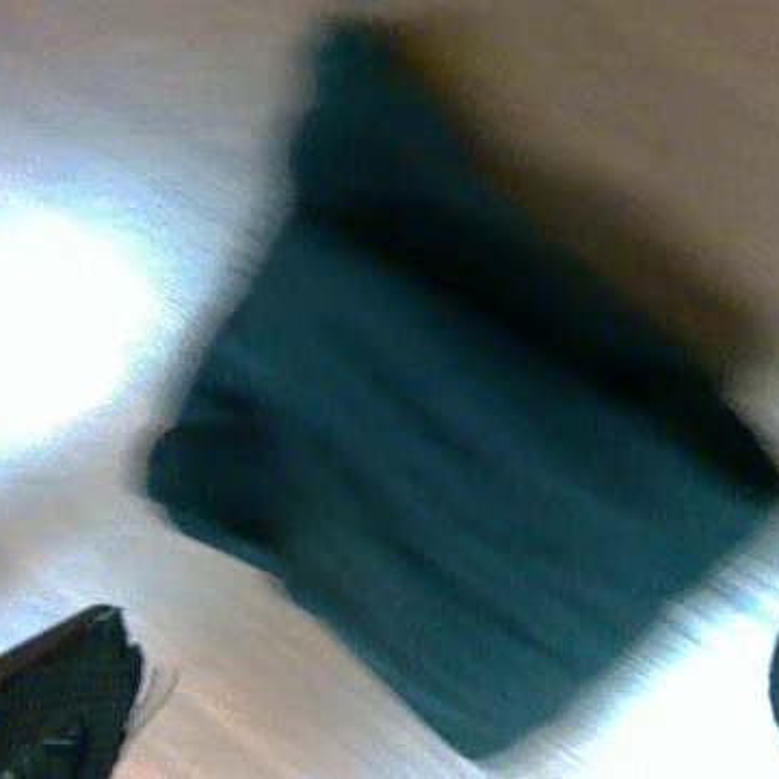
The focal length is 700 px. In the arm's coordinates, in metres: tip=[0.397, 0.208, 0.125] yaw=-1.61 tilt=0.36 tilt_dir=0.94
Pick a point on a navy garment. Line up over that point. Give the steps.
Navy garment: at (455, 446)
Where the gripper would land: (556, 452)
Error right in the image ≈ -0.027 m
Error up in the image ≈ -0.003 m
Image right, in the arm's axes = (cos(yaw), sin(yaw)) = (cos(-1.61), sin(-1.61)) = (-0.039, -0.999)
Image up, in the arm's axes = (-sin(yaw), cos(yaw)) = (0.999, -0.039)
Move = error right × image right + error up × image up = -0.027 × (-0.039, -0.999) + (-0.003) × (0.999, -0.039) = (-0.002, 0.027) m
New position = tip + move = (0.397, 0.208) + (-0.002, 0.027) = (0.395, 0.235) m
Length of the move = √((-0.002)² + 0.027²) = 0.027 m
Lined up before the move (within 0.02 m)? 0.027 ≥ 0.02, so no
